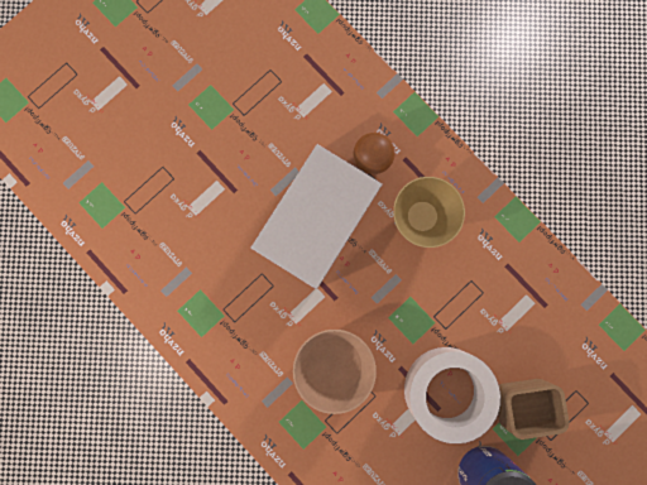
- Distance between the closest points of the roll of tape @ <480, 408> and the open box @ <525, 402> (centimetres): 0.8 centimetres
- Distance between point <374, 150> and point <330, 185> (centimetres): 7.3 centimetres
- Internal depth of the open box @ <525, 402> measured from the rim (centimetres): 4.4 centimetres
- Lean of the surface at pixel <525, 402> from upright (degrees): 90°
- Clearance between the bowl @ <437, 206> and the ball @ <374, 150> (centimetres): 3.7 centimetres
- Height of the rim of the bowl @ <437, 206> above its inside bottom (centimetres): 4.6 centimetres
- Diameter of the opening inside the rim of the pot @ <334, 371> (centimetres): 10.3 centimetres
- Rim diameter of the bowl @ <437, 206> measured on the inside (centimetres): 9.0 centimetres
